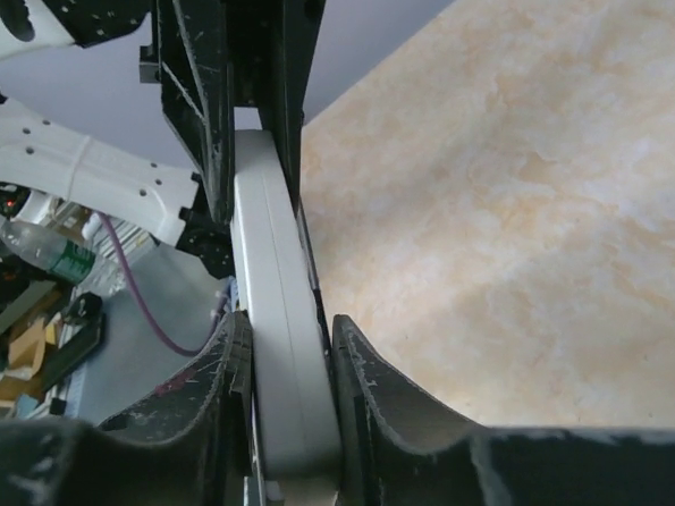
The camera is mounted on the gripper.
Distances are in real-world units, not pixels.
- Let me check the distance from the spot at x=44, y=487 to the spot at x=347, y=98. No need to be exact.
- approx 71 centimeters
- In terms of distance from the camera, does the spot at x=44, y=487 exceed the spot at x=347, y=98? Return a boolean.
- false
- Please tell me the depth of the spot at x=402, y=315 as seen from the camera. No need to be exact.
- Its depth is about 45 centimeters.
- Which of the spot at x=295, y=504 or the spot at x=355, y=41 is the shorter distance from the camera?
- The nearer one is the spot at x=295, y=504.
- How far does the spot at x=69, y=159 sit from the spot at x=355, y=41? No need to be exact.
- Around 45 centimeters.
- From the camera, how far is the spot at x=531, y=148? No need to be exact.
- Roughly 45 centimeters from the viewpoint.
